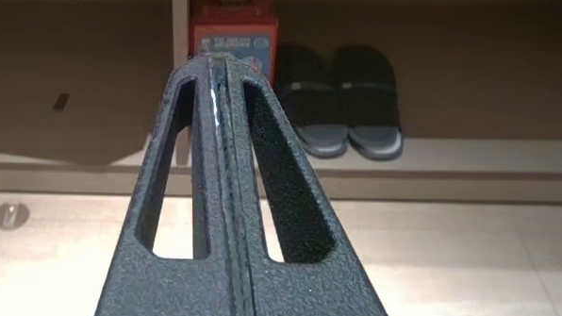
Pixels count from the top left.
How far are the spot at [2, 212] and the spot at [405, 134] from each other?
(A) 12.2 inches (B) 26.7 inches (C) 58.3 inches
(B)

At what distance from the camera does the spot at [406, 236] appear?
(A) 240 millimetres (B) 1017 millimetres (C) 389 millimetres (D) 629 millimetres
(B)

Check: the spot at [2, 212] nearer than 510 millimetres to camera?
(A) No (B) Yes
(A)

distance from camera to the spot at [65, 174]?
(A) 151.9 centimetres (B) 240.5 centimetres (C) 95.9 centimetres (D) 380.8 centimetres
(C)

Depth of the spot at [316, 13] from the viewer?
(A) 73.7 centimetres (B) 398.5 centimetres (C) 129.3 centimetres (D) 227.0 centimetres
(C)

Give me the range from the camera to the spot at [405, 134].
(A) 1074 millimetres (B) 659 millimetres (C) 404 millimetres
(A)

